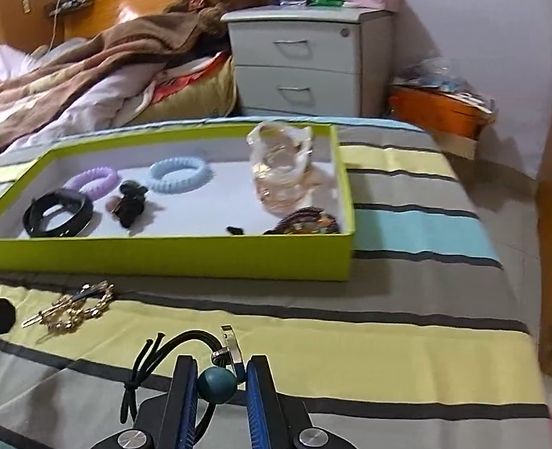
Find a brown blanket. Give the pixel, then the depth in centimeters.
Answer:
(11, 113), 88.2 centimeters

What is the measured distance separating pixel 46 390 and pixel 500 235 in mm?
1209

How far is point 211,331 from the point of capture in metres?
0.181

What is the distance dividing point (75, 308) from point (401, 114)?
1126 millimetres

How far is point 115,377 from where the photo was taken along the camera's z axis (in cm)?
15.8

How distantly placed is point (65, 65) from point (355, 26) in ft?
3.371

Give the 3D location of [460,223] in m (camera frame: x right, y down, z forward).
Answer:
(0.135, -0.005, 0.246)

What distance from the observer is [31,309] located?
0.194m

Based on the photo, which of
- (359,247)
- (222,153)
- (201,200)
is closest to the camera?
(359,247)

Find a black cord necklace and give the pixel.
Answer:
(161, 353)

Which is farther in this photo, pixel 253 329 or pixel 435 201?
pixel 435 201

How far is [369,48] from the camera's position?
933 millimetres

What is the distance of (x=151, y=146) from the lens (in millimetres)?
324

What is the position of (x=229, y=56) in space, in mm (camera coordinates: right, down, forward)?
(-129, -547, 1098)

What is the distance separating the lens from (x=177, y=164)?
0.318 meters

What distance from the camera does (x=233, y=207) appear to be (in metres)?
0.268

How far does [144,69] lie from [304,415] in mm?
1045

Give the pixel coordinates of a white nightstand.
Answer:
(305, 59)

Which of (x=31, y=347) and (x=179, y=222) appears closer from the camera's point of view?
(x=31, y=347)

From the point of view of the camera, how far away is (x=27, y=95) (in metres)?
1.067
